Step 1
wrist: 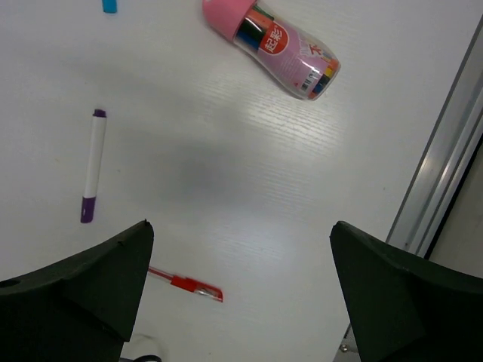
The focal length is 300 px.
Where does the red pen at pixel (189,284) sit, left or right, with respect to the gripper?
left
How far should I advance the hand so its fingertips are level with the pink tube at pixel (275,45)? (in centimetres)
17.5 centimetres
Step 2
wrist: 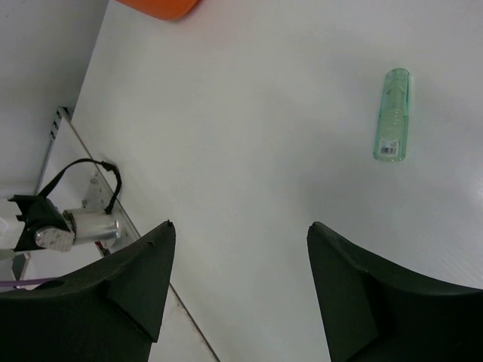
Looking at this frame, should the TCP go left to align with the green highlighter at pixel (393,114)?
no
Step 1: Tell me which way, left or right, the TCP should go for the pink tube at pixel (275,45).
right
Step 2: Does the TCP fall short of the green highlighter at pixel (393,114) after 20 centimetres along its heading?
no
